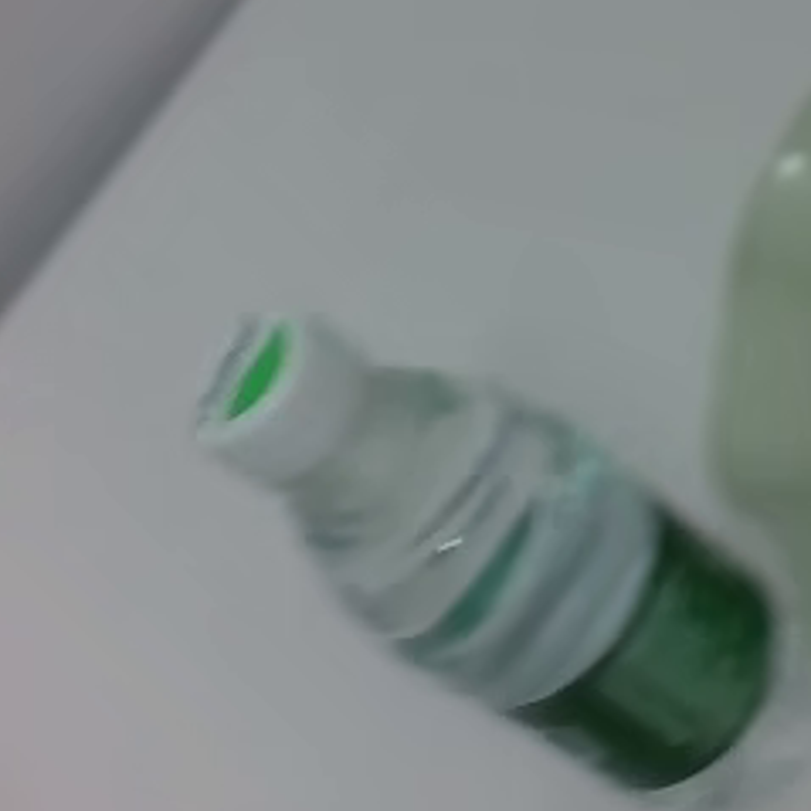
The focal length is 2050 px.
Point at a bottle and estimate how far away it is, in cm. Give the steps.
Pixel: (469, 527)
Edges: (442, 681), (585, 438)
Size in the image = √((585 − 442)² + (681 − 438)²) = 282 px
Physical size ≈ 5.8 cm
Depth = focal length × physical size / size in the image = 2050 × 5.8 / 282 = 42.2 cm
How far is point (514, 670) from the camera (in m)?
0.426
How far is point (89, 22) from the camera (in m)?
0.804
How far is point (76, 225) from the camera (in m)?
0.798
